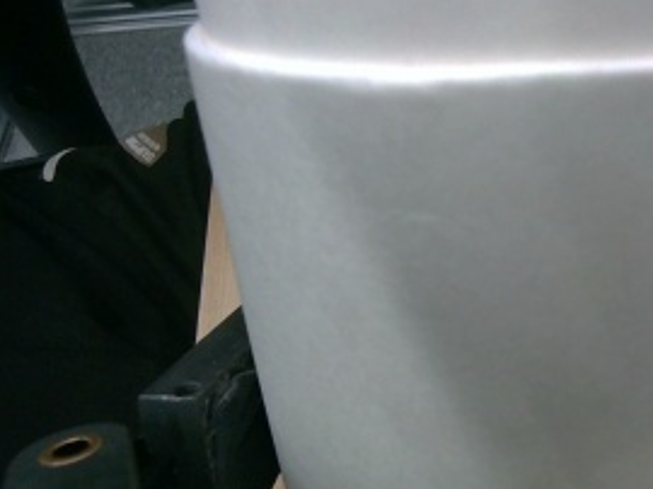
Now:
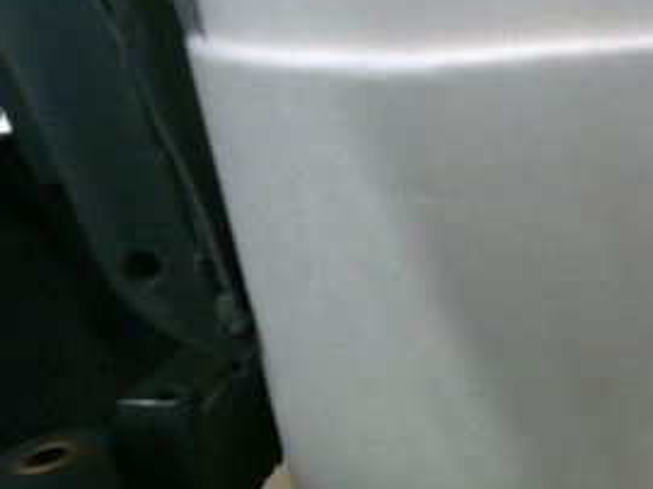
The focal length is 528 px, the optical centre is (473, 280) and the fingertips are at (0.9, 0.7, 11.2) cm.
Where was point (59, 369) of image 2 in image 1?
[59, 349]
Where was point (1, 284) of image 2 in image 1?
[0, 275]
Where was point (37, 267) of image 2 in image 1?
[33, 262]
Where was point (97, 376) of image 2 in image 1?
[99, 357]
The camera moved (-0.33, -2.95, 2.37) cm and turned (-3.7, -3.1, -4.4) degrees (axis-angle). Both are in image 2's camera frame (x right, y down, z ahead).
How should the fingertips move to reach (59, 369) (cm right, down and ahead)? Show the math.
Same point in image 1: (59, 349)
Lens distortion: small
Corrected for the turn = (59, 349) rotated by (3.7, 3.1, 4.4) degrees = (102, 283)
Parallax in y = 283 − 369 = -86 px
Pixels from centre = 283 − 280 = 3 px
Depth = (focal length × move down − pixels from centre × move ahead) / parallax = (528 × (-2.95) − 3 × 2.37) / (-86) = (-1557.6 − 7.11) / (-86) = -1564.71 / (-86) = 18.2 cm
Right of the camera ≈ -14.4 cm
Down from the camera ≈ 3.1 cm
From the fingertips = (right, down, depth) − fingertips = (-14.4, 3.1, 18.2) − (0.9, 0.7, 11.2) = (-15.3, 2.4, 7.0) cm
Would closing now pinch that exact spot? no
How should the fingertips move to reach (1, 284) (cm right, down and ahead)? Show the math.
Same point in image 1: (0, 275)
Lens distortion: small
Corrected for the turn = (0, 275) rotated by (3.7, 3.1, 4.4) degrees = (50, 208)
Parallax in y = 208 − 284 = -76 px
Pixels from centre = 208 − 280 = -72 px
Depth = (focal length × move down − pixels from centre × move ahead) / parallax = (528 × (-2.95) − (-72) × 2.37) / (-76) = (-1557.6 − (-170.64)) / (-76) = -1386.96 / (-76) = 18.2 cm
Right of the camera ≈ -16.5 cm
Down from the camera ≈ 0.2 cm
From the fingertips = (right, down, depth) − fingertips = (-16.5, 0.2, 18.2) − (0.9, 0.7, 11.2) = (-17.4, -0.5, 7.0) cm
Would closing now pinch that exact spot? no
